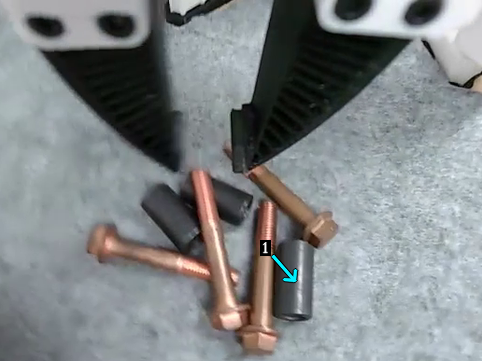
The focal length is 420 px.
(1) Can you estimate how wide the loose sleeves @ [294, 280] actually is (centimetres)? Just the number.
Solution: 1.7
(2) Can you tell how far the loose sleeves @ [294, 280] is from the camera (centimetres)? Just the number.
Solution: 18.7
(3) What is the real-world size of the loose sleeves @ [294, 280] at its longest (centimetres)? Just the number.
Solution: 3.7
